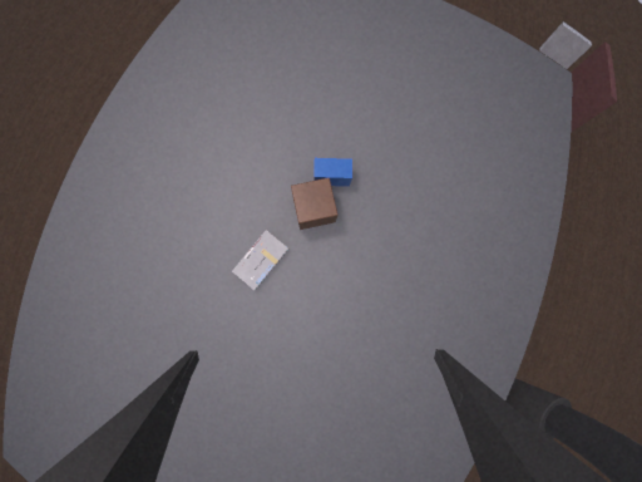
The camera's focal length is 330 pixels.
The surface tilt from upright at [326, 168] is 90 degrees.
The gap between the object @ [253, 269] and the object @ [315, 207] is 34 millimeters.
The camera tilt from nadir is 8 degrees.
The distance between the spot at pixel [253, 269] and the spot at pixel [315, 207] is 134 millimeters.
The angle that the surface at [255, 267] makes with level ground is 0 degrees.
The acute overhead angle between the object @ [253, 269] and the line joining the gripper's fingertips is 51 degrees.
